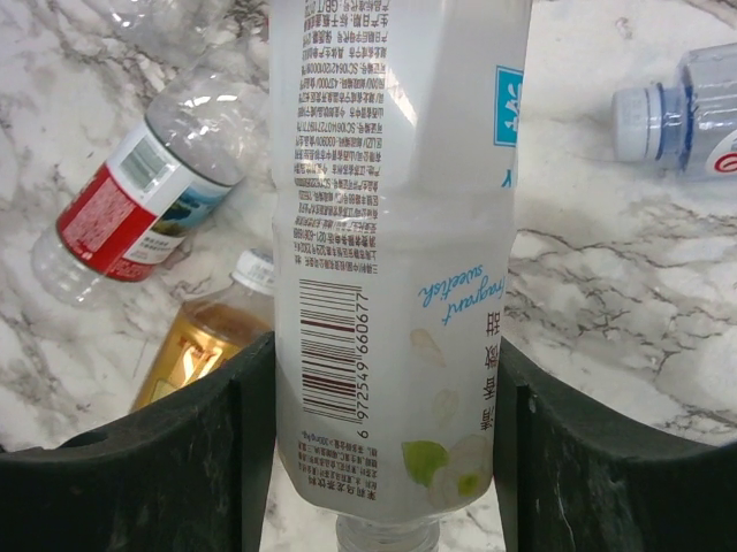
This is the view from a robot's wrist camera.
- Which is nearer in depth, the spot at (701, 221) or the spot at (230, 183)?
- The spot at (701, 221) is nearer the lens.
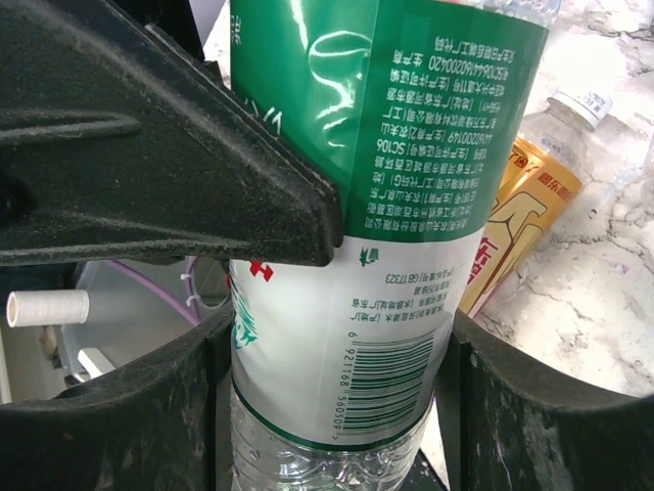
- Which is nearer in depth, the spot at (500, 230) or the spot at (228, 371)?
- The spot at (228, 371) is nearer the lens.
